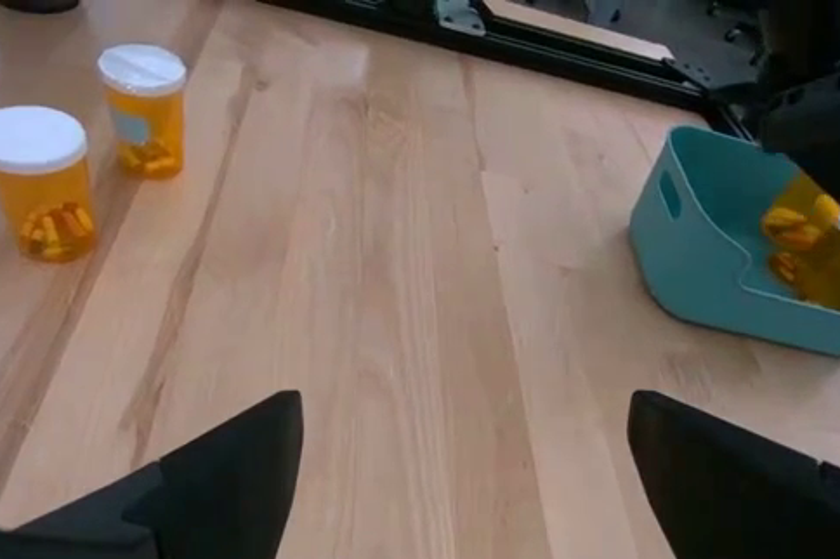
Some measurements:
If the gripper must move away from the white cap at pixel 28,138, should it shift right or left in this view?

right

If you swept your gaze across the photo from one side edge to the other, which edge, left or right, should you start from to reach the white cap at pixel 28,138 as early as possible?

left

